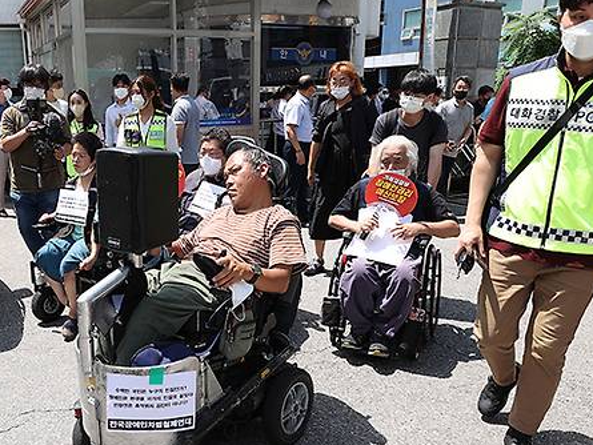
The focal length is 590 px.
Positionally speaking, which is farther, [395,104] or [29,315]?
[395,104]

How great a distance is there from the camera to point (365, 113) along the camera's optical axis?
5138 mm

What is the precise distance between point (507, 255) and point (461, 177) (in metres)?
7.09

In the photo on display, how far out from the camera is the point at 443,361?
387 centimetres

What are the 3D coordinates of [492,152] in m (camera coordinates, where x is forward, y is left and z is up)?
(2.80, -0.90, 0.32)

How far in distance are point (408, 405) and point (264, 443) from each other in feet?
2.94

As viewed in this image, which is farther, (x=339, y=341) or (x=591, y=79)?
(x=339, y=341)

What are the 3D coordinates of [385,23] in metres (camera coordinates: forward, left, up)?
(32.75, -4.81, 10.84)

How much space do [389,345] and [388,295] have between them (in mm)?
328

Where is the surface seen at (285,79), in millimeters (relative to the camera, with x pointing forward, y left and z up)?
(11154, 212, 2689)

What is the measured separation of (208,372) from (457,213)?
6704mm

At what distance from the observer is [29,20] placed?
30.7 ft

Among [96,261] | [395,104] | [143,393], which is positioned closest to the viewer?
[143,393]

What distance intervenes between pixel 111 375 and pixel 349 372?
6.19 feet

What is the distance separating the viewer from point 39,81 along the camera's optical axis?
496 centimetres

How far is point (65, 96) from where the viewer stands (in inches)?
351

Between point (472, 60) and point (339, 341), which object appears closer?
point (339, 341)

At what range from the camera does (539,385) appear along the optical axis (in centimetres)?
266

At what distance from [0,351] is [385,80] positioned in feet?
105

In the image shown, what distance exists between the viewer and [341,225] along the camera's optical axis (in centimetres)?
390

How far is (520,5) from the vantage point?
29.6 m

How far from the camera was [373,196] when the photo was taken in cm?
388

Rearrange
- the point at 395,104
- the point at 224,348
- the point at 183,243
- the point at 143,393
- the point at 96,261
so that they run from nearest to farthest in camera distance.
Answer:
1. the point at 143,393
2. the point at 224,348
3. the point at 183,243
4. the point at 96,261
5. the point at 395,104
